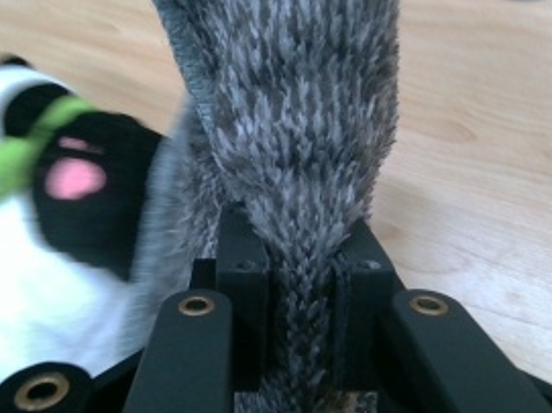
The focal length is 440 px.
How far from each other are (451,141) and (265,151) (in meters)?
0.161

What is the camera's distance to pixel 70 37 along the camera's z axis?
342 mm

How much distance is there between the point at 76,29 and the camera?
34.3cm

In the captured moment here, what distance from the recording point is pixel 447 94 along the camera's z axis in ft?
0.743

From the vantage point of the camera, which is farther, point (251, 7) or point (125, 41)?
point (125, 41)

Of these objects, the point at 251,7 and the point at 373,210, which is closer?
the point at 251,7

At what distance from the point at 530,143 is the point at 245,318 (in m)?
0.182

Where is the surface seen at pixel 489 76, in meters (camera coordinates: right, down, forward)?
(0.104, -0.064, 0.223)

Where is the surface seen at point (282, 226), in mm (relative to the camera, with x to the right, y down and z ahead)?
(1, 4, 83)

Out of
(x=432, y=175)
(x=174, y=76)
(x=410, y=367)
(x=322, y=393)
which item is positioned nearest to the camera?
(x=410, y=367)

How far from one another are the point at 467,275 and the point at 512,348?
1.28 inches

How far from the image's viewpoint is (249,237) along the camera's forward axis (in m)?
0.086

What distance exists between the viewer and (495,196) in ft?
0.664

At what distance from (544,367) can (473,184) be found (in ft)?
0.262

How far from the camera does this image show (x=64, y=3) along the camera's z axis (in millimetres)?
361

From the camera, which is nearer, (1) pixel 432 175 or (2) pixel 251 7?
(2) pixel 251 7

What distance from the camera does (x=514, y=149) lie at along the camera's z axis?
20.7 cm

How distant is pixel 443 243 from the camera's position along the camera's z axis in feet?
0.662

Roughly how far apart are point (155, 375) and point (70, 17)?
37.7cm

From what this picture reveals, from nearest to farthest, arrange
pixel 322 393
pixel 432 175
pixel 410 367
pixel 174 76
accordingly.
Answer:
pixel 410 367 < pixel 322 393 < pixel 432 175 < pixel 174 76

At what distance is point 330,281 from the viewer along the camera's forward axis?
0.083 m

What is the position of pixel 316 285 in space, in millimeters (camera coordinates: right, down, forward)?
(7, 15, 82)
